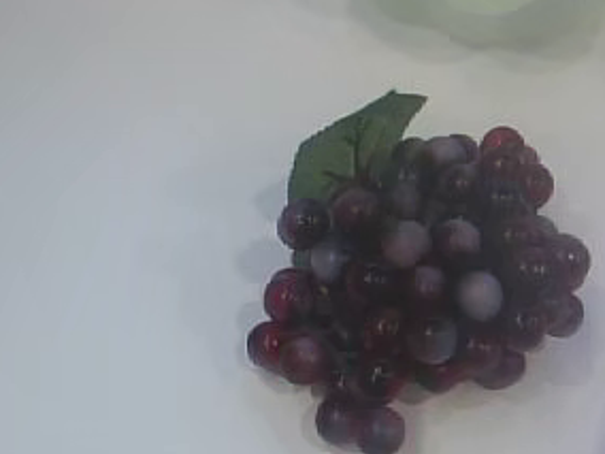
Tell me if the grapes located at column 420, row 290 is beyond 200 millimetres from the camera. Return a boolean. True
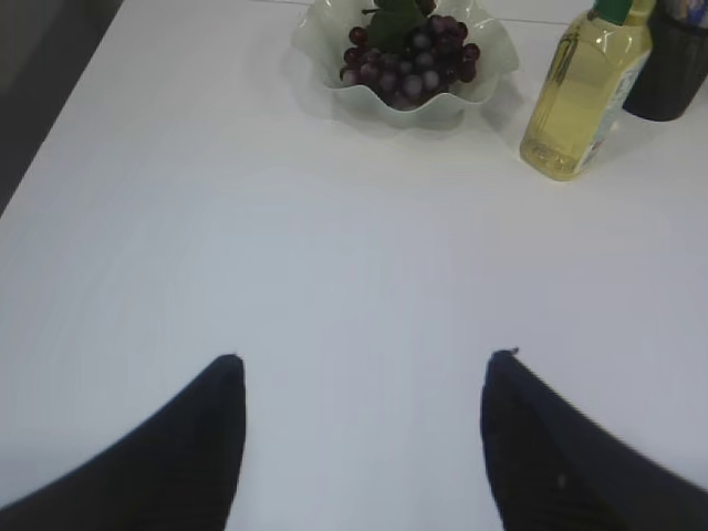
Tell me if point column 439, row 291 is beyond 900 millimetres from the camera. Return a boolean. False
